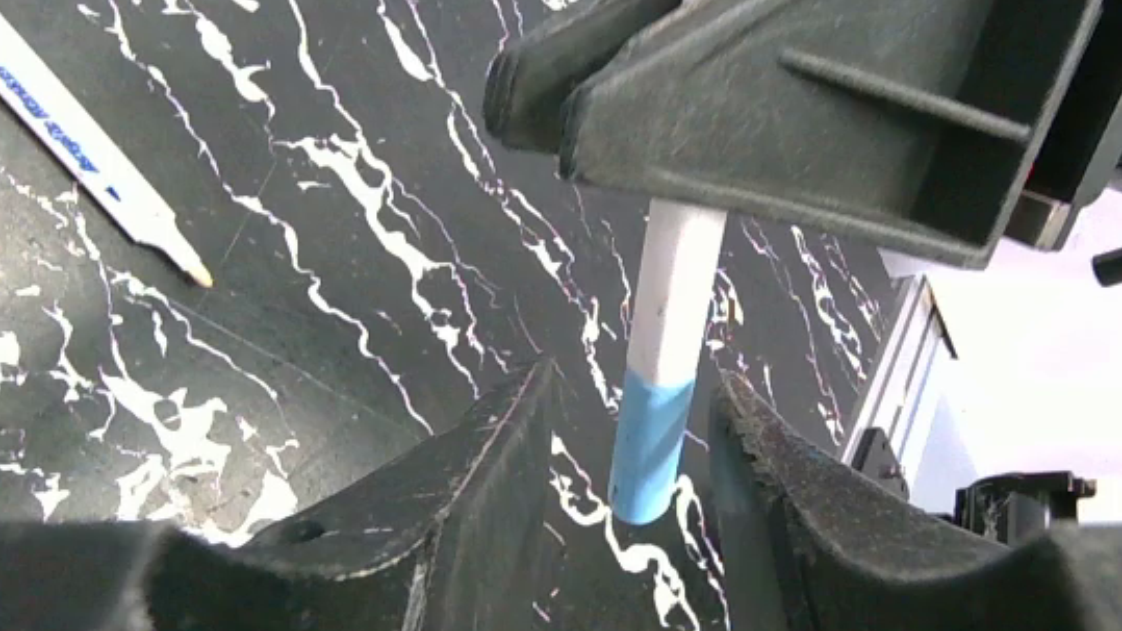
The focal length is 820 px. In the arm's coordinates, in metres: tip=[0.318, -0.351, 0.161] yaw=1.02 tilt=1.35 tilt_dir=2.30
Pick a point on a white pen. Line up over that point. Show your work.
White pen: at (19, 76)
Where the gripper would land: (626, 388)
Gap right in the image ≈ -0.073 m
Gap up in the image ≈ 0.083 m
Image right, in the arm's axes = (cos(yaw), sin(yaw)) = (cos(1.02), sin(1.02)) = (0.523, 0.852)
Image up, in the arm's axes = (-sin(yaw), cos(yaw)) = (-0.852, 0.523)
Move = gap right * image right + gap up * image up = -0.073 * (0.523, 0.852) + 0.083 * (-0.852, 0.523) = (-0.109, -0.019) m
New position = tip + move = (0.318, -0.351) + (-0.109, -0.019) = (0.209, -0.370) m
Length of the move = sqrt((-0.109)^2 + (-0.019)^2) = 0.111 m
Lined up already (within 0.02 m)? 0.111 >= 0.02, so no
